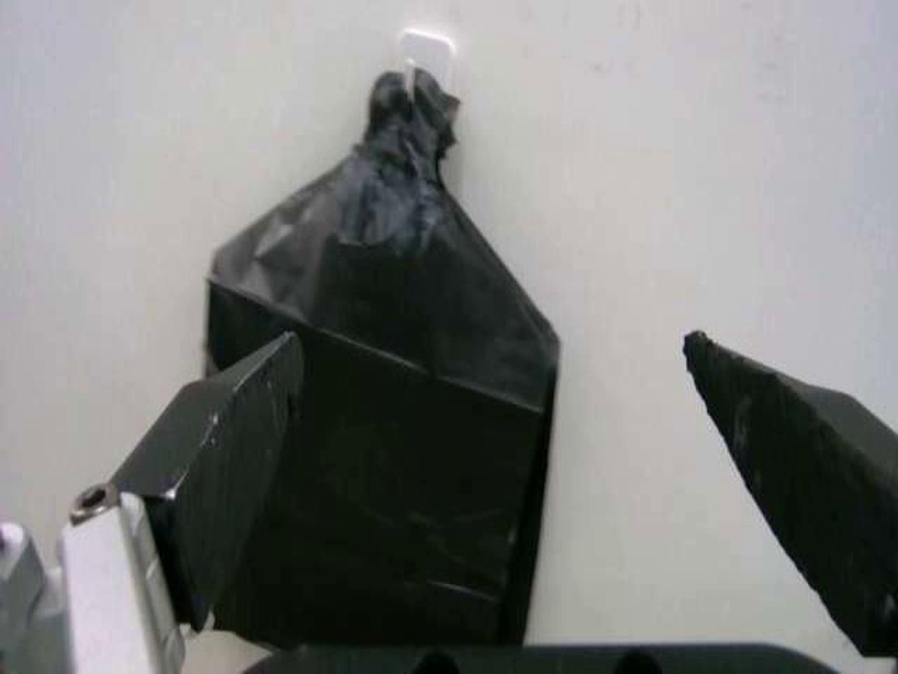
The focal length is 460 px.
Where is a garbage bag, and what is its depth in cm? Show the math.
Location: (394, 534)
Edges: (208, 361), (558, 355)
Size in pixels = sqrt((558 - 208)^2 + (361 - 355)^2) = 350 px
Physical size: about 30.8 cm
Distance = focal length * physical size / size in pixels = 460 * 30.8 / 350 = 40.5 cm
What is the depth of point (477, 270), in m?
0.37
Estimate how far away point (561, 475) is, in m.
0.41
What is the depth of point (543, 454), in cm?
37.9
